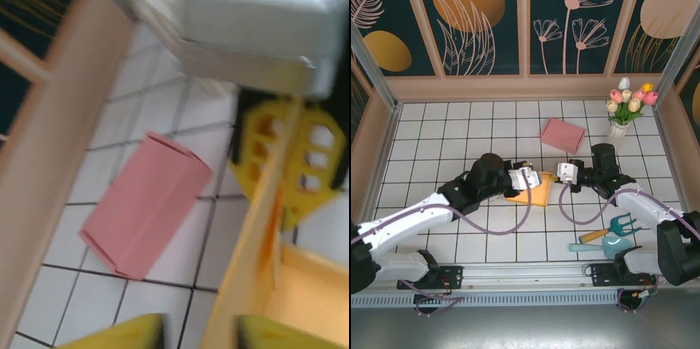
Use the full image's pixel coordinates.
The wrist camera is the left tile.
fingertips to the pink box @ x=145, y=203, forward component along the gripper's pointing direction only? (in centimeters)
30.0

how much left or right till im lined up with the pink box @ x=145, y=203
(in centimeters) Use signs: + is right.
-5.8

